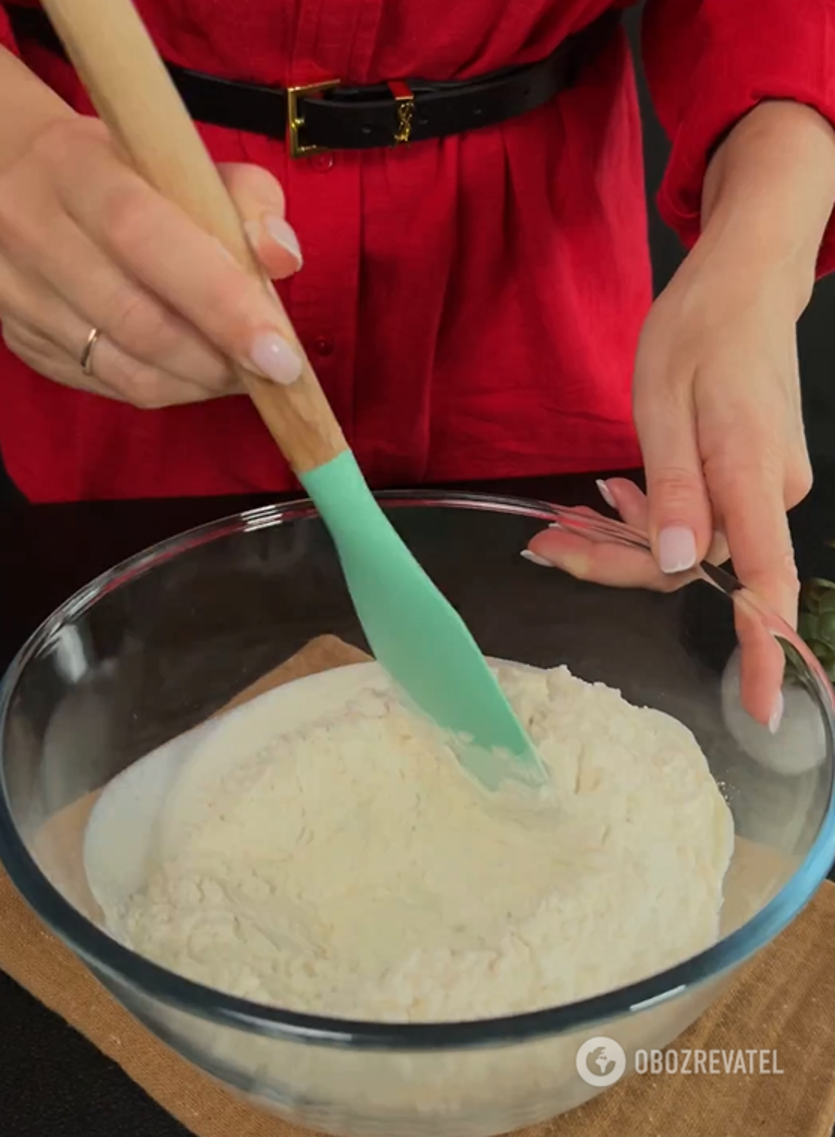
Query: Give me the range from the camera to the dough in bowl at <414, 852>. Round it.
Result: approx. 0.52 m
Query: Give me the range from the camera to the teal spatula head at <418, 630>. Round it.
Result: approx. 0.52 m
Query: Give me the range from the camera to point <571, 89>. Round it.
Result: approx. 0.70 m
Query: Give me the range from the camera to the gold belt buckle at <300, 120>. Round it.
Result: approx. 0.63 m
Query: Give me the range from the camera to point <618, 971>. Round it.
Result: approx. 0.47 m
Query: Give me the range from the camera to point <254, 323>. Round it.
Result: approx. 0.46 m
